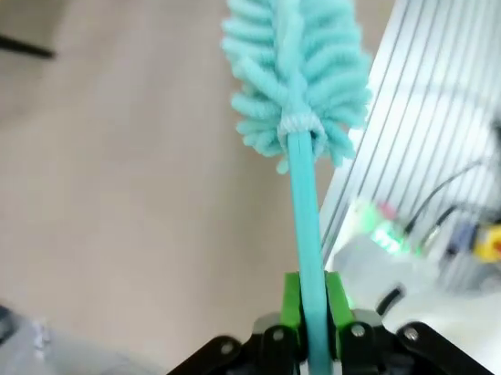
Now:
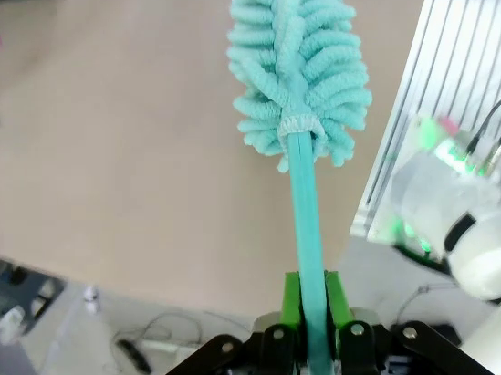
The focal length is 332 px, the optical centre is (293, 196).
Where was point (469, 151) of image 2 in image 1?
[407, 231]
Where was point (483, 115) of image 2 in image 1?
[421, 200]
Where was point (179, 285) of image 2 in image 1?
[126, 337]
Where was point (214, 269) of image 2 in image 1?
[159, 326]
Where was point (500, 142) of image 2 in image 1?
[437, 224]
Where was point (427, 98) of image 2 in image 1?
[367, 184]
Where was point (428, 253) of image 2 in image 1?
hidden
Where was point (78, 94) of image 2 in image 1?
[57, 151]
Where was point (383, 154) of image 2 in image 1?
[324, 235]
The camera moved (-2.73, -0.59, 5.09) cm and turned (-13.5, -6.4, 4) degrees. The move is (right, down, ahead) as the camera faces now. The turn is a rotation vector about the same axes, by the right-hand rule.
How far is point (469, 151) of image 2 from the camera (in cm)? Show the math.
Same point in image 1: (407, 231)
Lens distortion: too large to triangulate
Depth by eye ≈ 49.5 cm
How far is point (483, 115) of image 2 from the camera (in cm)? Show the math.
Same point in image 1: (421, 200)
Lens distortion: too large to triangulate
Depth by eye ≈ 51.7 cm
